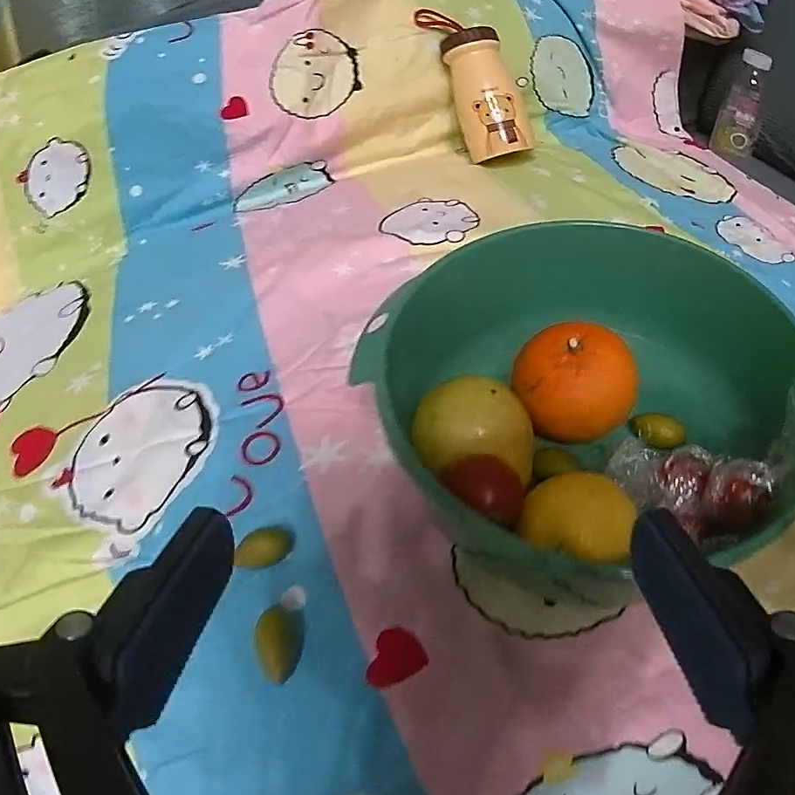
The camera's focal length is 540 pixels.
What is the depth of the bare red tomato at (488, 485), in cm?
20.8
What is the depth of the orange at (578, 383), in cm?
26.6
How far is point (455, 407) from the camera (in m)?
0.23
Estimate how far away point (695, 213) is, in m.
0.47
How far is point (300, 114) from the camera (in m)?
0.46
